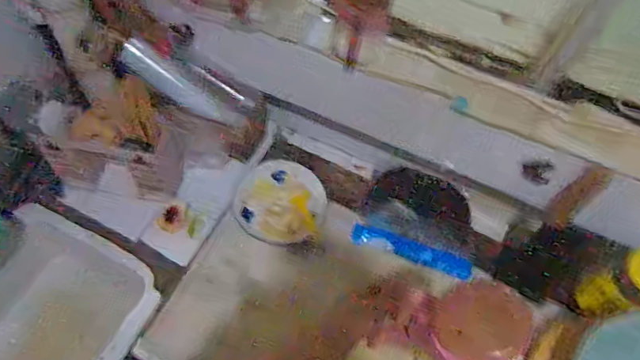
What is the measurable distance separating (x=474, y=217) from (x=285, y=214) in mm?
352

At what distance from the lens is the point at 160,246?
2.934ft

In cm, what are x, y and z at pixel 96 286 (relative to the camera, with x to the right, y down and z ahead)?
(-44.8, 21.4, 85.7)

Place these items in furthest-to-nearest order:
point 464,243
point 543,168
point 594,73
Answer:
1. point 464,243
2. point 543,168
3. point 594,73

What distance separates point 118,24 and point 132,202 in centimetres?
33.5

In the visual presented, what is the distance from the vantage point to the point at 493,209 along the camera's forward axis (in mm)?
845

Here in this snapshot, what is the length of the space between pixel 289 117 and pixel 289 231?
0.763 feet

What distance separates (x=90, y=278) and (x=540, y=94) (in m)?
0.865

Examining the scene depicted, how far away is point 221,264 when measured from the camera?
0.863 meters

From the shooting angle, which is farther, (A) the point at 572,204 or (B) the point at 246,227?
(B) the point at 246,227

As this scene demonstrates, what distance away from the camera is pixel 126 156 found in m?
0.849

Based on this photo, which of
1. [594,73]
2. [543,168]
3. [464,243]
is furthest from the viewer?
[464,243]

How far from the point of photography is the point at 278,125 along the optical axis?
93.6 cm

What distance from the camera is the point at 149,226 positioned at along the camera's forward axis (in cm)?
89.7

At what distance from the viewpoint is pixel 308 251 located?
0.885 meters

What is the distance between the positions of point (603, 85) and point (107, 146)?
823mm

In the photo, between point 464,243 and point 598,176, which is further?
point 464,243

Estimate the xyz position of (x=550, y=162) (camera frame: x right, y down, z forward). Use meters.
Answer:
(0.368, -0.025, 0.774)

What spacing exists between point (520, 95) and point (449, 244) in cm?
29.0

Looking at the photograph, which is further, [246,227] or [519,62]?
[246,227]

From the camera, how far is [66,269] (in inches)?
32.37

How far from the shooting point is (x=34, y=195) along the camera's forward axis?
0.773 m

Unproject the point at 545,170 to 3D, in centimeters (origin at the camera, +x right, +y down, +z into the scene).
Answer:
(36.5, -1.3, 78.4)
